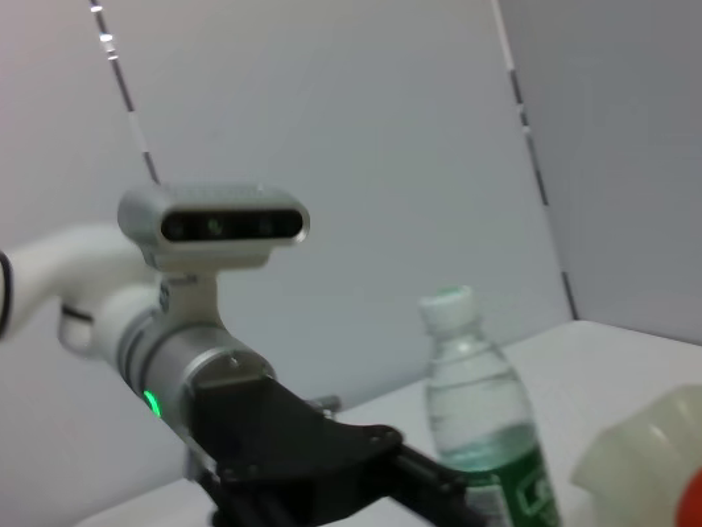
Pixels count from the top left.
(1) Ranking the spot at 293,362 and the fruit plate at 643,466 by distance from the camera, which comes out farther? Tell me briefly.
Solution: Looks like the spot at 293,362.
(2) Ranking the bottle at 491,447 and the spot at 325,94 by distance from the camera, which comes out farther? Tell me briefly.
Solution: Looks like the spot at 325,94.
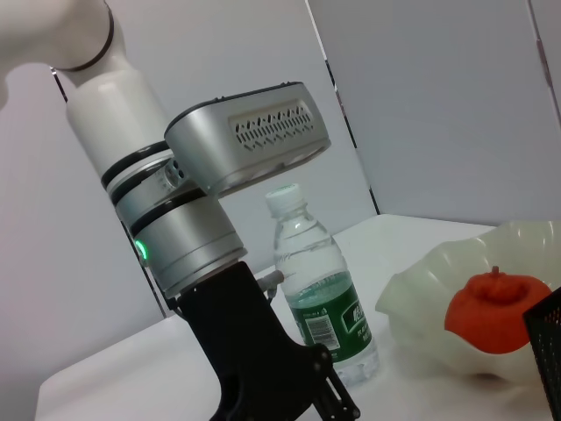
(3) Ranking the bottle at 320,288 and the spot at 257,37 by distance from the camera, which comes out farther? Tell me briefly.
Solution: Looks like the spot at 257,37.
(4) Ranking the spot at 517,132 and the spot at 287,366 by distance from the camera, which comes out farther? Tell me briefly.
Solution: Looks like the spot at 517,132.
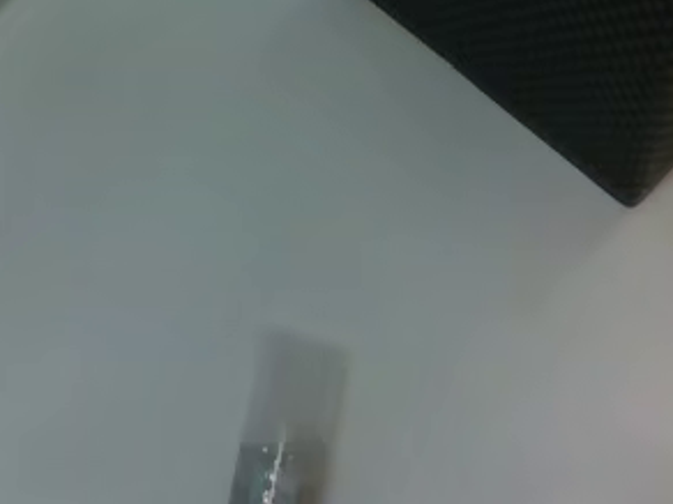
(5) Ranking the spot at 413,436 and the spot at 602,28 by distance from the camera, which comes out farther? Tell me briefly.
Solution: Looks like the spot at 413,436.
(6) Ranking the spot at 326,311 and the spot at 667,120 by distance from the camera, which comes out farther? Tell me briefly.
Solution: Looks like the spot at 326,311.
